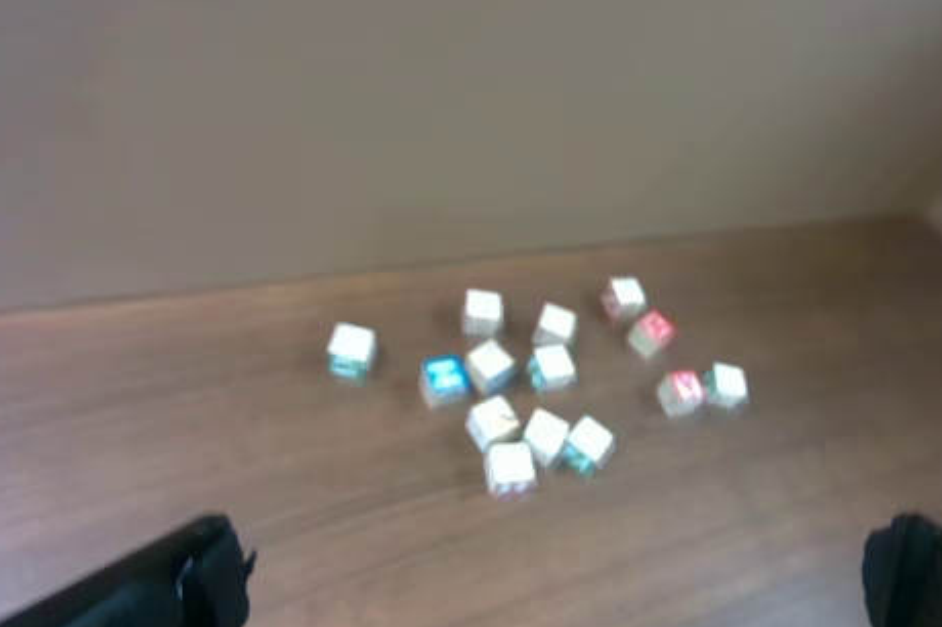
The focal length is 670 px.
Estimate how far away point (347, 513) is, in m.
0.488
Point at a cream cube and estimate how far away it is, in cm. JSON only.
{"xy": [492, 419], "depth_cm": 53.8}
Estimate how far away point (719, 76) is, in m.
0.603
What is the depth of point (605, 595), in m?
0.501
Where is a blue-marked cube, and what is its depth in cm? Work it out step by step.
Location: (351, 347)
Endpoints: (342, 378), (359, 325)
Span in pixels = √((359 - 342)² + (378 - 325)²) = 56 px
Physical span ≈ 4.6 cm
Distance from the camera = focal length · physical span / span in pixels = 670 · 4.6 / 56 = 55.0 cm
